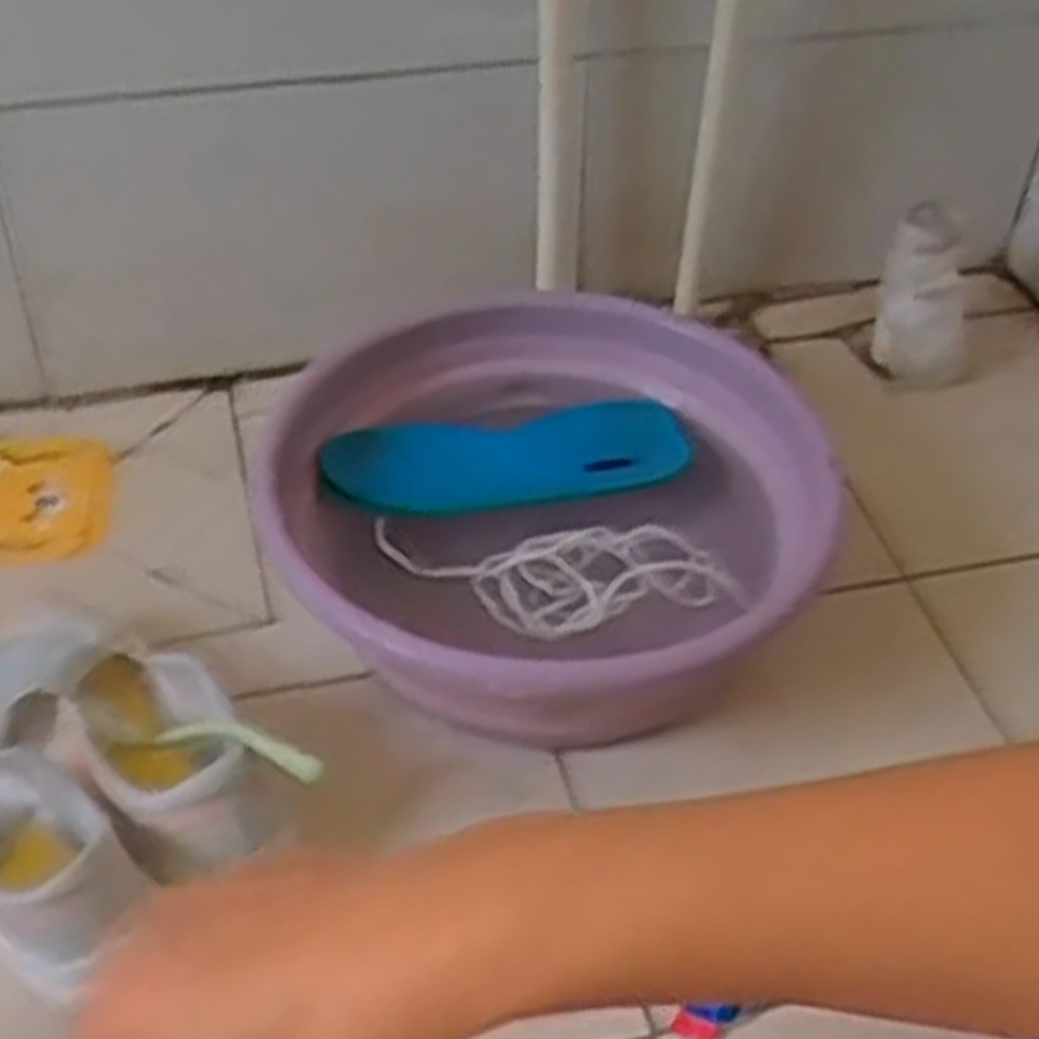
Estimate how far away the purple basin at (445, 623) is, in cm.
96.2
